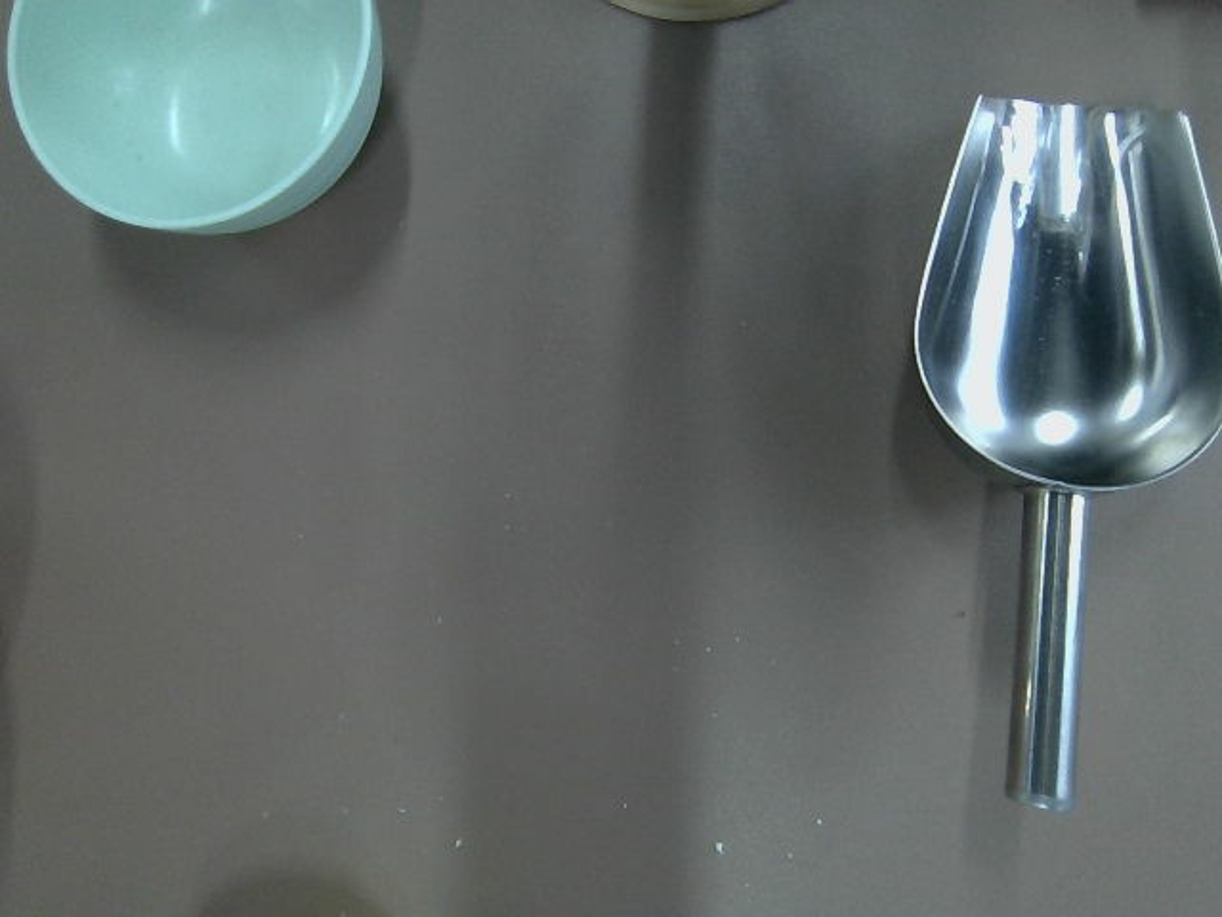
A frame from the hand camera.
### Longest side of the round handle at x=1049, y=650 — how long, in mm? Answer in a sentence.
At full length, the round handle at x=1049, y=650 measures close to 93 mm.

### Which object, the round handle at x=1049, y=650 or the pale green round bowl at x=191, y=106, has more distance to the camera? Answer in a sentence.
From the camera's viewpoint, the farther of the round handle at x=1049, y=650 and the pale green round bowl at x=191, y=106 is the pale green round bowl.

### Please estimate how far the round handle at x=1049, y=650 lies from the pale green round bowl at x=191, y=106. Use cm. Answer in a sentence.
The estimated distance from the pale green round bowl at x=191, y=106 to the round handle at x=1049, y=650 is 37.1 cm.

